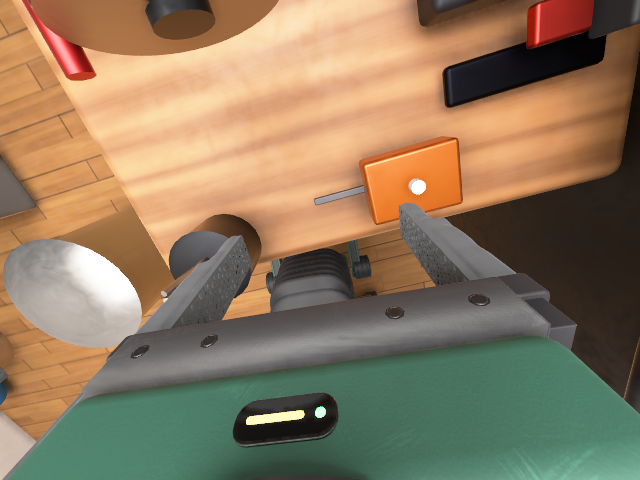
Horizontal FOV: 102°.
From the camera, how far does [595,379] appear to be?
4.3cm

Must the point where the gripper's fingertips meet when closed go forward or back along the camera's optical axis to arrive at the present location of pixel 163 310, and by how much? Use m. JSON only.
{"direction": "back", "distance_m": 0.074}

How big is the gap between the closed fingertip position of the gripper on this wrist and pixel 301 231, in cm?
20.4

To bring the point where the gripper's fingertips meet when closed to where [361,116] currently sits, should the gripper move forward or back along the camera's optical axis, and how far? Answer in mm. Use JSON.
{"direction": "forward", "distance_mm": 139}

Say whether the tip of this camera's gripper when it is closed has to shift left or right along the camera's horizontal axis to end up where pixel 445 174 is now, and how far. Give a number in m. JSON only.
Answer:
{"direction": "right", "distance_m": 0.145}

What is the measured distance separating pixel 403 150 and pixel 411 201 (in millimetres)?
60

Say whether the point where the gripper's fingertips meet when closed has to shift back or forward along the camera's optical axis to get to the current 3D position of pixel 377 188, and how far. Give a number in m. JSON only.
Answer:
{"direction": "forward", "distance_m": 0.125}

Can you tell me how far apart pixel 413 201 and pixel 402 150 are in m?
0.062

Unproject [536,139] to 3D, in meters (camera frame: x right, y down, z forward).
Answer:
(0.276, -0.128, 0.333)

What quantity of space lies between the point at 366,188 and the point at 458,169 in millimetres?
106

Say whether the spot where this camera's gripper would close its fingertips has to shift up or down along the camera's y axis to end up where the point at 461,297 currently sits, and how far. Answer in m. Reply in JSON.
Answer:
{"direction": "down", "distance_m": 0.018}

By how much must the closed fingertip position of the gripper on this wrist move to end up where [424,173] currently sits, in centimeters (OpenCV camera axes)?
(12.0, -7.4, 11.7)

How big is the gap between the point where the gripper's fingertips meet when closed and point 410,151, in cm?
17.8

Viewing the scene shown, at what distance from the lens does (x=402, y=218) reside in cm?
17.1

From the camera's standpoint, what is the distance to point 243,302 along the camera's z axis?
4.578ft

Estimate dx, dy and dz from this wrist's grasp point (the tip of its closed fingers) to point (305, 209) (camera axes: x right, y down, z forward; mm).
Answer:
(-22, -41, 188)

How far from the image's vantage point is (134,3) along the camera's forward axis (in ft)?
0.440

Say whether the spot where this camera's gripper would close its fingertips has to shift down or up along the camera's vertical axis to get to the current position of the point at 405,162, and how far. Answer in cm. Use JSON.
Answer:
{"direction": "up", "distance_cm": 8.5}

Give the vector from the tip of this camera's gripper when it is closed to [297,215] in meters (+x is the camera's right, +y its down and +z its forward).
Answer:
(-0.034, -0.032, 0.192)

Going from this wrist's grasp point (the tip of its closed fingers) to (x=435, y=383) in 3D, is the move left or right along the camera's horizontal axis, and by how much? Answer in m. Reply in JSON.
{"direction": "right", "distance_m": 0.020}
